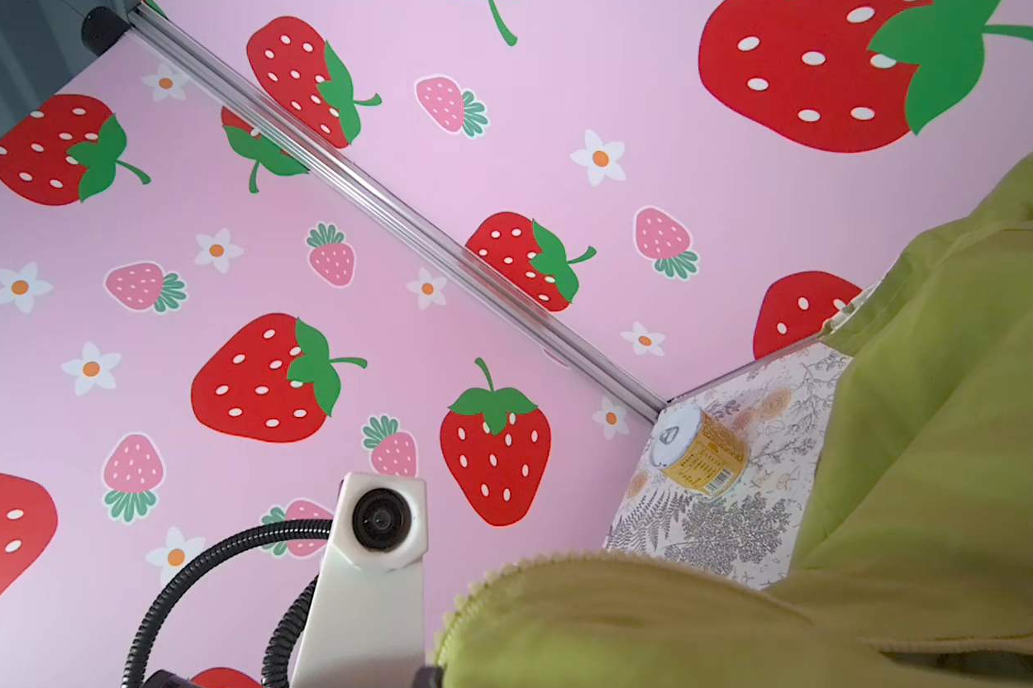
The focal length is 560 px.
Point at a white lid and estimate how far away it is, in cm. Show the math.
Pixel: (677, 429)
Endpoints: (653, 463), (692, 404)
Size in pixels = √((692 - 653)² + (463 - 404)²) = 71 px
Actual size ≈ 7.1 cm
Distance = focal length · actual size / size in pixels = 560 · 7.1 / 71 = 56.0 cm
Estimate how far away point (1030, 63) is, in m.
0.360
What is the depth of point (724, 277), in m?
0.624
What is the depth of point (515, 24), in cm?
53.9
